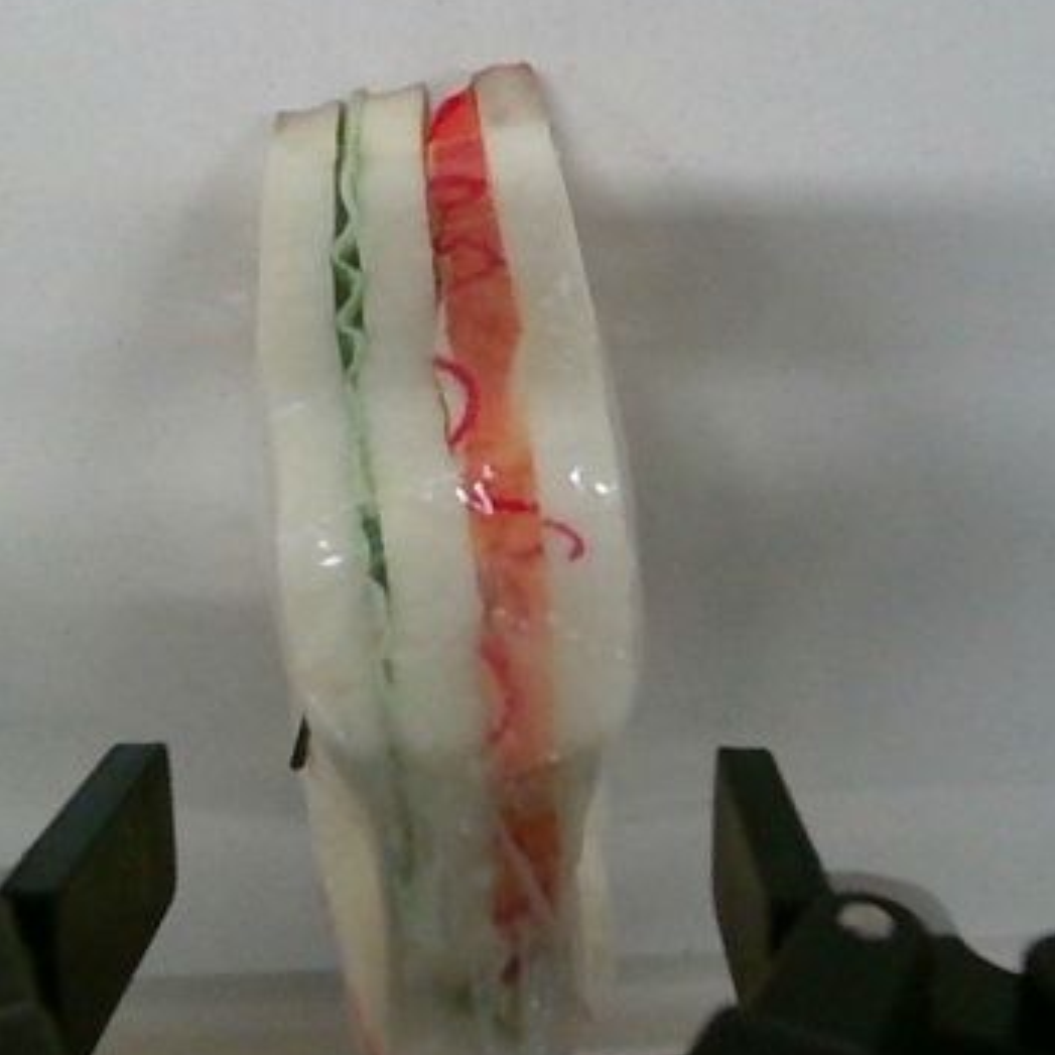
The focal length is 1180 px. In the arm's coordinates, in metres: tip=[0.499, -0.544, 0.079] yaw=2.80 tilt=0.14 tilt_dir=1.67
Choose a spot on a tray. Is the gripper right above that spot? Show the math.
Tray: at (1023, 98)
Spot straight below the gripper: (450, 784)
Error right in the picture: about 0.105 m
Error up in the picture: about 0.088 m
Picture right, in the arm's axes = (cos(yaw), sin(yaw)) = (cos(2.80), sin(2.80)) = (-0.942, 0.335)
Picture up, in the arm's axes = (-sin(yaw), cos(yaw)) = (-0.335, -0.942)
Move = error right * picture right + error up * picture up = 0.105 * (-0.942, 0.335) + 0.088 * (-0.335, -0.942) = (-0.128, -0.048) m
Target = tip + move = (0.499, -0.544) + (-0.128, -0.048) = (0.371, -0.592) m
Distance to move = sqrt((-0.128)^2 + (-0.048)^2) = 0.137 m
Lined up (within 0.02 m)? 0.137 >= 0.02, so no
